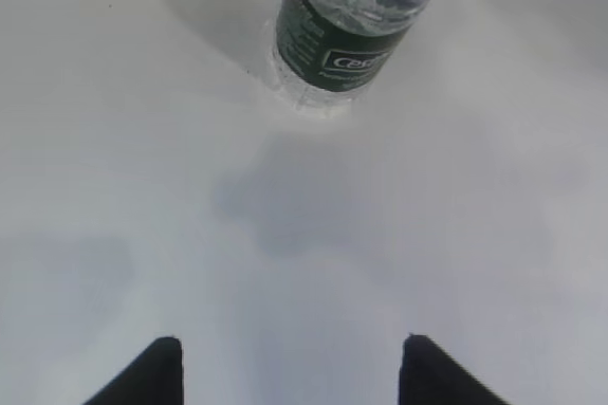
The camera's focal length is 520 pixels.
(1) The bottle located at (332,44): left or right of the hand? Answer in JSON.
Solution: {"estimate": "right"}
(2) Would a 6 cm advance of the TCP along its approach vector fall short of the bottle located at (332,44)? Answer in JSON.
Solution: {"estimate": true}
